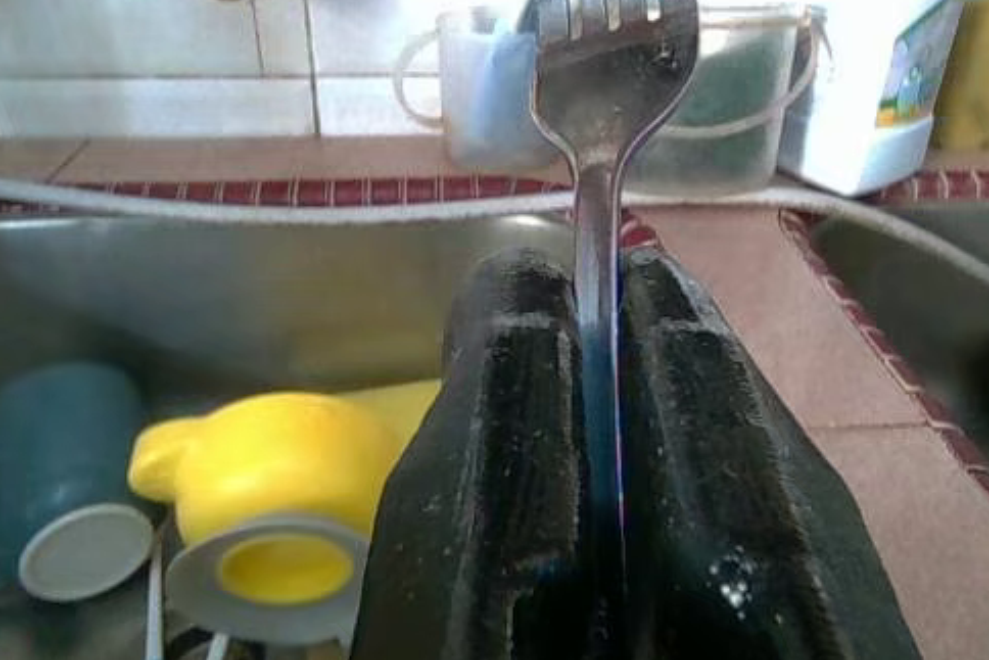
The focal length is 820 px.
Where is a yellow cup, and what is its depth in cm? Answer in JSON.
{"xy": [283, 450], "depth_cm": 35.3}
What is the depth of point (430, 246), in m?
0.434
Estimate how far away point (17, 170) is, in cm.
44.7
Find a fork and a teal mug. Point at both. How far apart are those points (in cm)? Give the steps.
Fork: pixel (614, 58), depth ≈ 11.9 cm
Teal mug: pixel (56, 528), depth ≈ 36.1 cm
Gap across the image ≈ 26.9 cm
Depth gap = 36.1 - 11.9 = 24.2 cm
Straight-line distance = √(gap across the image² + depth gap²) = √(26.9² + 24.2²) = 36.2 cm
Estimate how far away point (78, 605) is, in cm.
39.5
